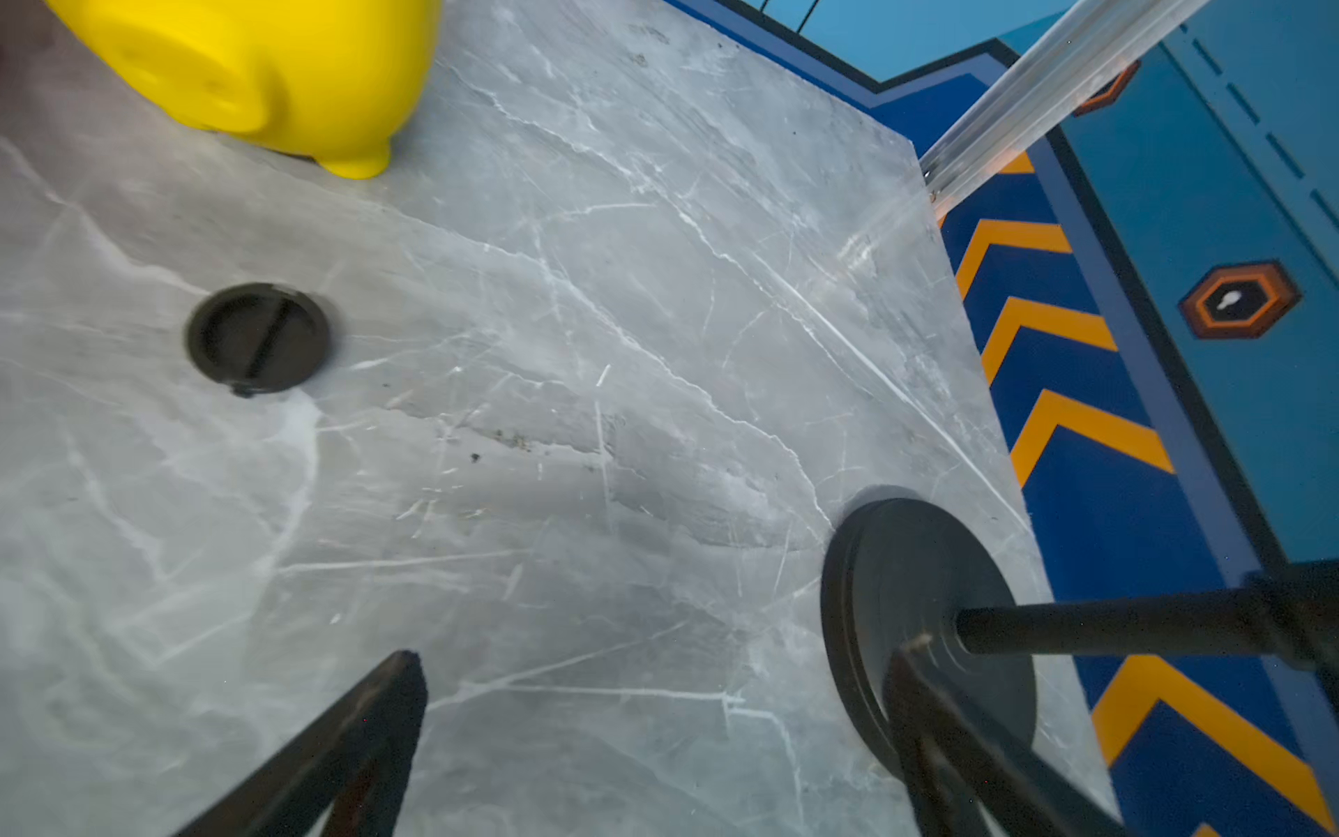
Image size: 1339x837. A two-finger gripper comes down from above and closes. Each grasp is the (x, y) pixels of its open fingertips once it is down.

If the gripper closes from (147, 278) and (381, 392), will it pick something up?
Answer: Yes

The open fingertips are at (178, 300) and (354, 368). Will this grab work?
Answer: Yes

